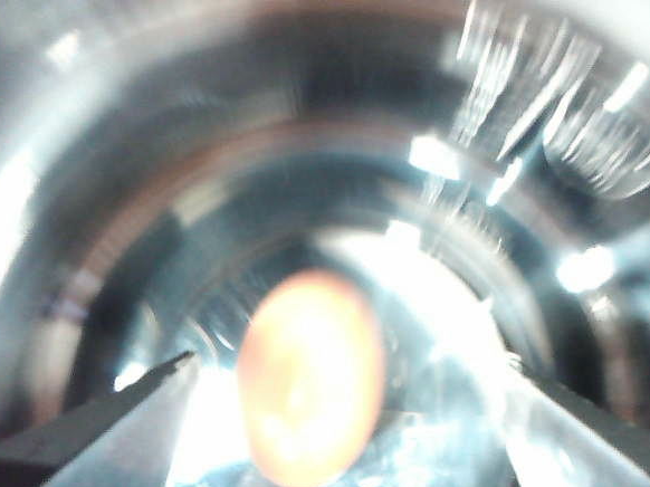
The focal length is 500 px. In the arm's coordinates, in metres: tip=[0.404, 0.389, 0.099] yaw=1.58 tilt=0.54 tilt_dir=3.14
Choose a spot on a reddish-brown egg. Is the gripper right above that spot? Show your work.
Reddish-brown egg: pixel (313, 381)
Spot straight below the gripper: (353, 363)
Gap right in the image ≈ -0.010 m
Gap up in the image ≈ -0.005 m
Image right, in the arm's axes = (cos(yaw), sin(yaw)) = (cos(1.58), sin(1.58)) = (-0.009, 1.000)
Image up, in the arm's axes = (-sin(yaw), cos(yaw)) = (-1.000, -0.009)
Move = gap right · image right + gap up · image up = -0.010 · (-0.009, 1.000) + (-0.005) · (-1.000, -0.009) = (0.005, -0.010) m
Target = tip + move = (0.404, 0.389) + (0.005, -0.010) = (0.409, 0.379) m
Distance to move = √(0.005² + (-0.010)²) = 0.011 m
Lined up (within 0.02 m)? 0.011 < 0.02, so yes
